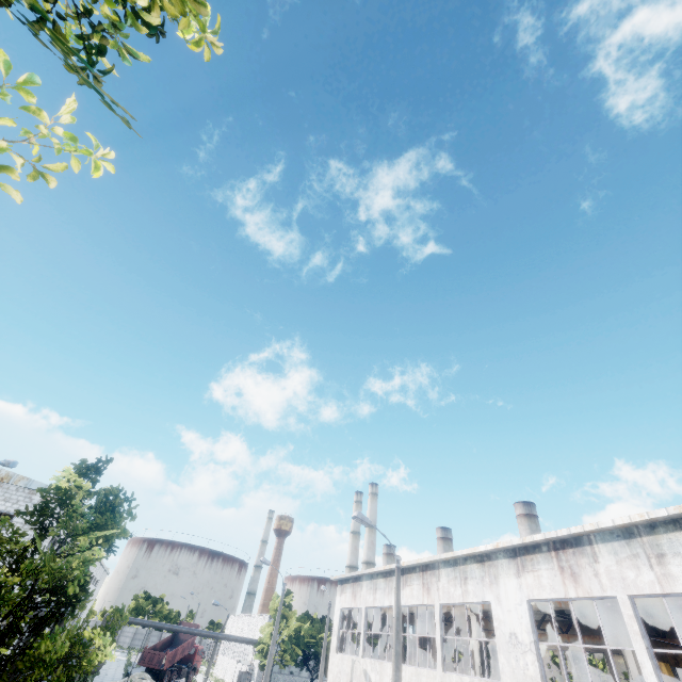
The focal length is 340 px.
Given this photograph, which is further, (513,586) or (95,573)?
(95,573)

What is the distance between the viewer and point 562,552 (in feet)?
44.1

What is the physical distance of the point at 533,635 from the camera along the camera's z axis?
13266 millimetres

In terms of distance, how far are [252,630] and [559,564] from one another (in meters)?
50.6

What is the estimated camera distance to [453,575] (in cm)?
1783

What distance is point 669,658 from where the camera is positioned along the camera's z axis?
1379 centimetres

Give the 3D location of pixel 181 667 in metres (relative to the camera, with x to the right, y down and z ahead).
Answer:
(-20.24, 41.49, 43.31)

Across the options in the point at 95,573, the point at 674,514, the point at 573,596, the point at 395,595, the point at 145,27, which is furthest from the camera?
the point at 95,573

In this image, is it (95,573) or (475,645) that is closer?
(475,645)

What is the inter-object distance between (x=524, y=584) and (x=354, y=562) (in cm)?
6416

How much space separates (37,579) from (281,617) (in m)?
37.7

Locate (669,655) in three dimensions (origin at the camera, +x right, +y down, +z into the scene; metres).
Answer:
(13.35, 12.78, 13.84)

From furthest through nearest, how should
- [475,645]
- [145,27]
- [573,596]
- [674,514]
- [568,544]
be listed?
[475,645], [568,544], [573,596], [674,514], [145,27]

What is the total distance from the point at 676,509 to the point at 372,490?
219 feet

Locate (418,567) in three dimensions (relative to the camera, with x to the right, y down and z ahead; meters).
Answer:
(4.64, 13.59, 20.47)

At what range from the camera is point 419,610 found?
75.5 ft

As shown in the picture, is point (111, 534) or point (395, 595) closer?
point (111, 534)

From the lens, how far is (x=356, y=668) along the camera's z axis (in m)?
22.1

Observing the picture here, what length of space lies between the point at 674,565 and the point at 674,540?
689 millimetres

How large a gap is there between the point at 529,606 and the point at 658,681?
14.7ft

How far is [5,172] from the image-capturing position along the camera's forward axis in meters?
1.81

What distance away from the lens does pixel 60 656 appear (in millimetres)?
9609

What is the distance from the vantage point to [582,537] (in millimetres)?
12977
